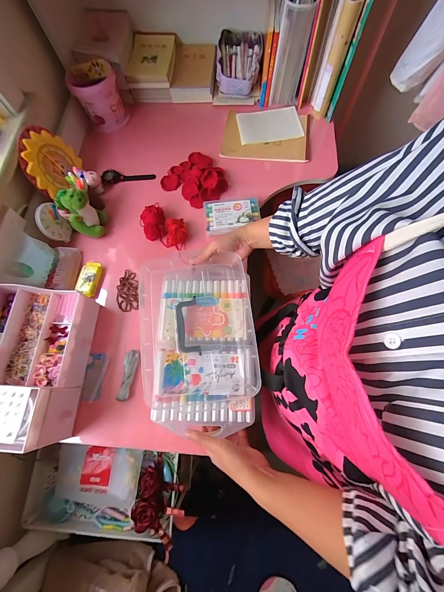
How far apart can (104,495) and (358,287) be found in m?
0.722

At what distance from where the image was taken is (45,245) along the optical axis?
0.602m

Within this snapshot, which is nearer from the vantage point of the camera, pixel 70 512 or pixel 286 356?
pixel 286 356

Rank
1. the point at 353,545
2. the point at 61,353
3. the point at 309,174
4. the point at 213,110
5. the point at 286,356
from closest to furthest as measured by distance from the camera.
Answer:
the point at 353,545 < the point at 286,356 < the point at 61,353 < the point at 213,110 < the point at 309,174

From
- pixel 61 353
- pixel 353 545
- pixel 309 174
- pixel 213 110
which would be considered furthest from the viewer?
pixel 309 174

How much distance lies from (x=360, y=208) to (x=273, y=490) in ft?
1.237

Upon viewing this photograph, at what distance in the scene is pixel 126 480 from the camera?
599 mm

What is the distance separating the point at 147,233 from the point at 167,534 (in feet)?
2.307

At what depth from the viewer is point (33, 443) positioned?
0.418 metres

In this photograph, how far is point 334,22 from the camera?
57.5 centimetres

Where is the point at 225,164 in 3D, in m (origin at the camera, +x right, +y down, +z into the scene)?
(0.013, -0.466, 0.894)

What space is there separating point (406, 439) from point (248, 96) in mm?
956

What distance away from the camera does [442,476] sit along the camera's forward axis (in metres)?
0.161

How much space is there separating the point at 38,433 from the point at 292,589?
2.292ft

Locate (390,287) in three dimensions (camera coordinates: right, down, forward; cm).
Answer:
(13.2, -0.6, 19.7)

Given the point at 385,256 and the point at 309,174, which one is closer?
the point at 385,256

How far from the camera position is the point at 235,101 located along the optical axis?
811 millimetres

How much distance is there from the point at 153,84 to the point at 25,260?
26.96 inches

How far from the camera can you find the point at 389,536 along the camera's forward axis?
0.833 feet

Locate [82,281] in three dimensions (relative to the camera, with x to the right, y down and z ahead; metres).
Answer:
(-0.339, -0.034, 0.614)

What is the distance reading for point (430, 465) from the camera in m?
0.166

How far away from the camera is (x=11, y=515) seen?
57.9cm

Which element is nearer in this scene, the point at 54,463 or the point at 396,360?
the point at 396,360
